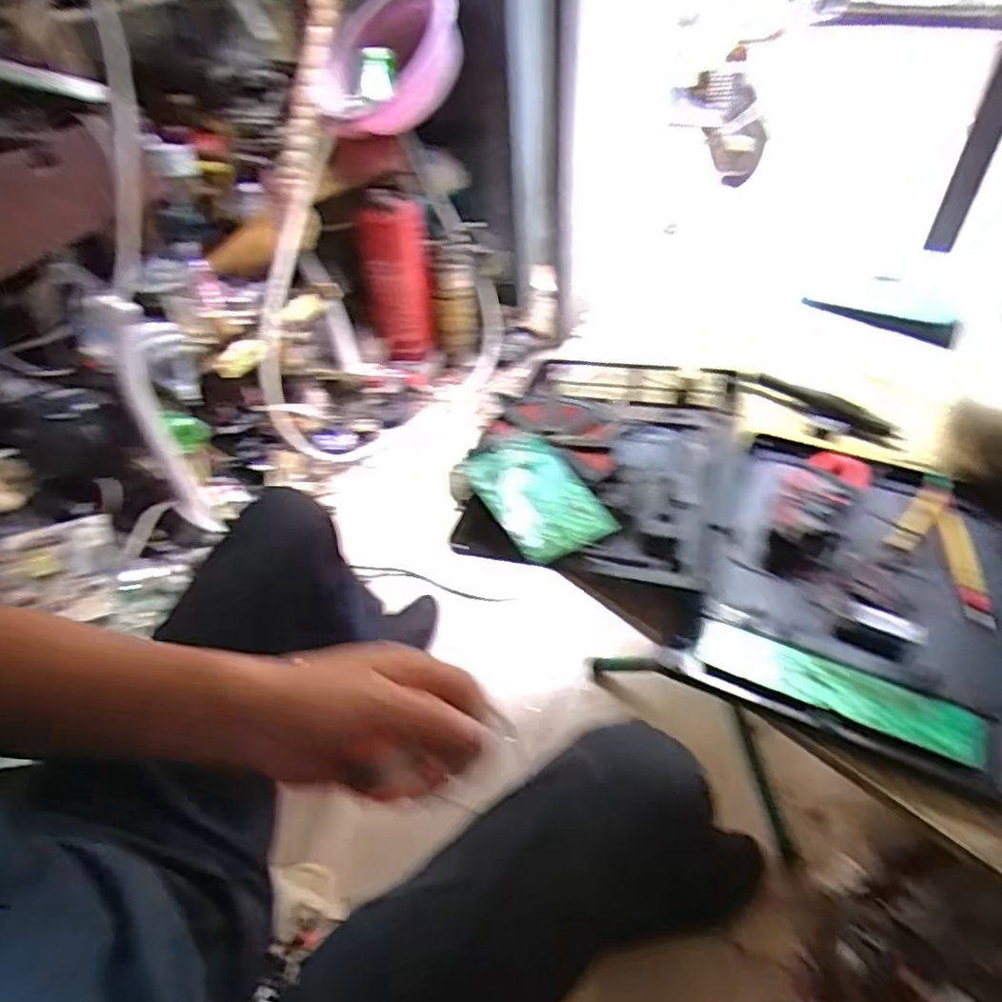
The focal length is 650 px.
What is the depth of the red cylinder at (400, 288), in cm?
156.3
